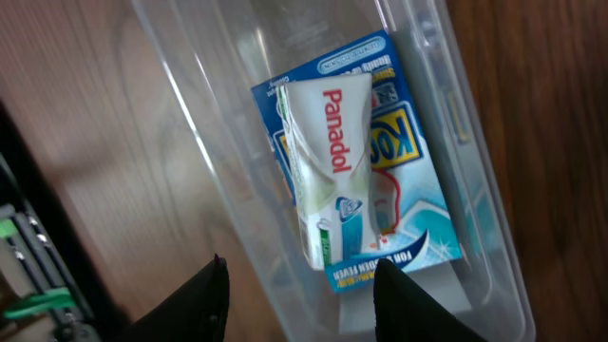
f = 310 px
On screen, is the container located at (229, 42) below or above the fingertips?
above
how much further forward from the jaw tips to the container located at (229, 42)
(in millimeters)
192 millimeters
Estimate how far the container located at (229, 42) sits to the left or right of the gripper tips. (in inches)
2 inches to the left
